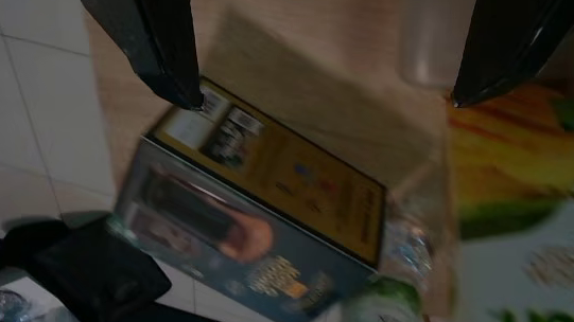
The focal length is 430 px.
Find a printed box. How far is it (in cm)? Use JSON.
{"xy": [262, 210], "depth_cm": 22.1}
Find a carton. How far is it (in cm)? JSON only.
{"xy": [532, 242], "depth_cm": 14.0}
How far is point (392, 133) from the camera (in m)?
0.256
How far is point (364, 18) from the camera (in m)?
0.215
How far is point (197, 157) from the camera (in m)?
0.221
